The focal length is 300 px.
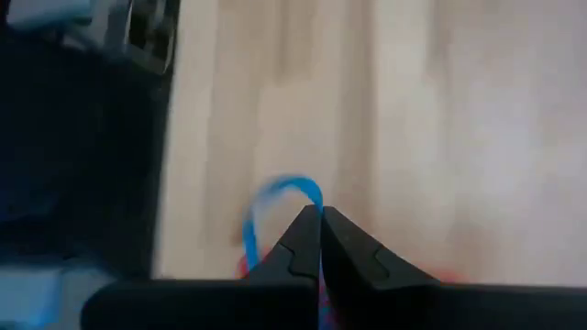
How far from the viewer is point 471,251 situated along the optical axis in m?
0.179

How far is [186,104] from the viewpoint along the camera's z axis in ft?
0.881

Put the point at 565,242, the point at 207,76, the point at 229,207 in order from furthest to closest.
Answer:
the point at 207,76, the point at 229,207, the point at 565,242

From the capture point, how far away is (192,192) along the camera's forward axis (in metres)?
0.254

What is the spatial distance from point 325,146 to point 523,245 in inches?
5.31

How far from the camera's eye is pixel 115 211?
282 mm

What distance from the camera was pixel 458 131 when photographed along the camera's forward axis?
190 millimetres

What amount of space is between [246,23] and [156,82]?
0.099 metres

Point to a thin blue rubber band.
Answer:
(276, 196)

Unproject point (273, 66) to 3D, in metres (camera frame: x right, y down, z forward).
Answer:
(-0.018, -0.082, 0.243)

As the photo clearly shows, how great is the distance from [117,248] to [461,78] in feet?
1.036

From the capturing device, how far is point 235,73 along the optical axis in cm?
25.5

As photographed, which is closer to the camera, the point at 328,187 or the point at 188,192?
the point at 328,187

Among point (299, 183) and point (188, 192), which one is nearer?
point (299, 183)

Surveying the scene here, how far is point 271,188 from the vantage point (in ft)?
0.753

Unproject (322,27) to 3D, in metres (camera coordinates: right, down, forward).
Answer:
(0.021, -0.109, 0.232)

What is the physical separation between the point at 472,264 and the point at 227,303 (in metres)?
0.188

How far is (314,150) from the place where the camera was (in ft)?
0.728
